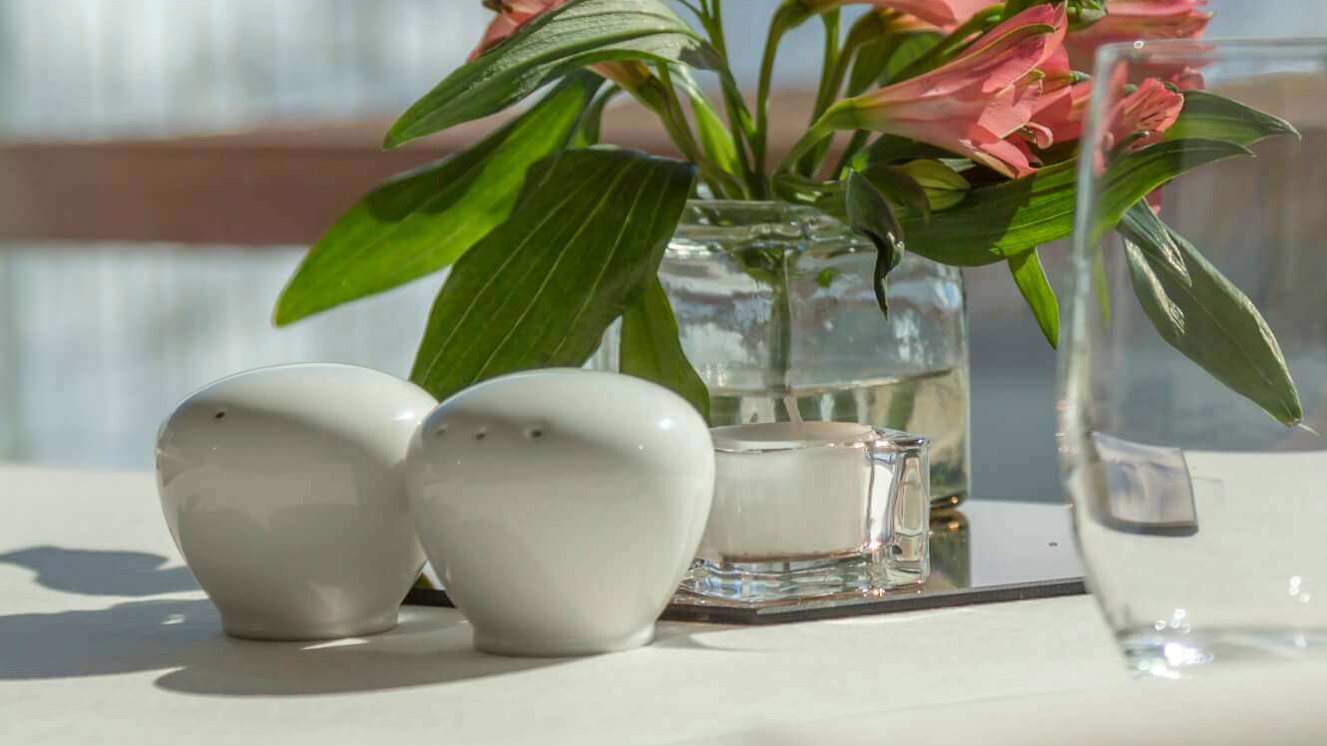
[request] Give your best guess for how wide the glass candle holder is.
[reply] about 2 inches
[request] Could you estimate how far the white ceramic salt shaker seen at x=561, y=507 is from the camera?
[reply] about 37 inches
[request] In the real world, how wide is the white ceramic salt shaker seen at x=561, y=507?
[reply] about 2 inches
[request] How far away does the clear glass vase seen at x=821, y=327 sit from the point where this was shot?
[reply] about 40 inches
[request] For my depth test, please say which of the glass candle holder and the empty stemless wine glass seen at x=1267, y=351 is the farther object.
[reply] the glass candle holder
